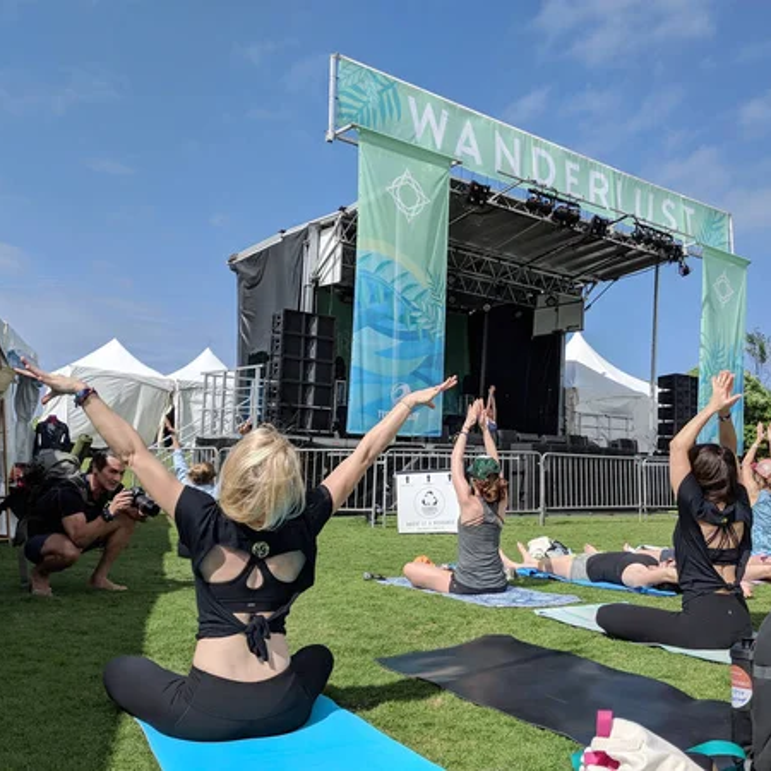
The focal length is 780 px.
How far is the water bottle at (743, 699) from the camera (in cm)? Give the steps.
Endpoints: (742, 639), (740, 746)
Actual span ≈ 34.6 cm
Span in the image = √((742 - 740)² + (746 - 639)²) = 107 px
Depth = focal length × actual span / span in the image = 780 × 34.6 / 107 = 252.2 cm
